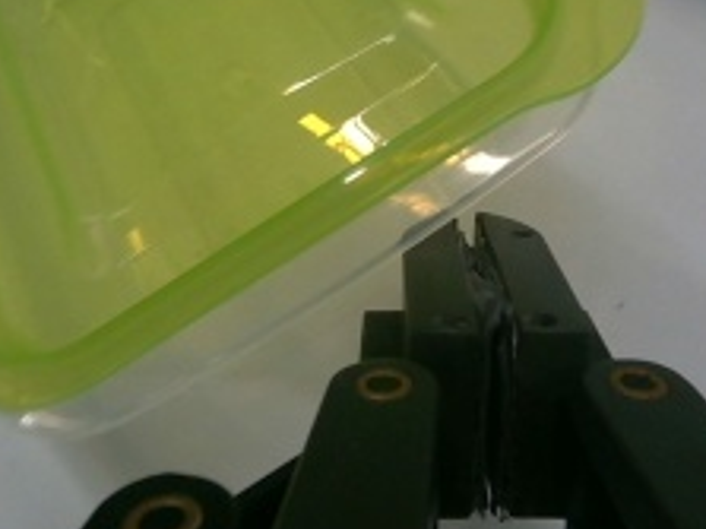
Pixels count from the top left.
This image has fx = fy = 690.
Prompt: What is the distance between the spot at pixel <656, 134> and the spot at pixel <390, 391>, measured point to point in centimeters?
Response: Around 9.4 cm, point to point.

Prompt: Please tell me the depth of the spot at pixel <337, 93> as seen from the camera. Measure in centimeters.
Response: I'd estimate 16.5 cm.

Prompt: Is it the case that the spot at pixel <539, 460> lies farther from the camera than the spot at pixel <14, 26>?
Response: Nope

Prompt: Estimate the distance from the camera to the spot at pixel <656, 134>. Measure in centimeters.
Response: About 13.6 cm from the camera.

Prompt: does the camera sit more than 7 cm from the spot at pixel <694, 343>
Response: Yep

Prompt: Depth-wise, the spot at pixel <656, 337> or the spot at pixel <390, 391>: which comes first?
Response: Pretty sure it's the spot at pixel <390, 391>.

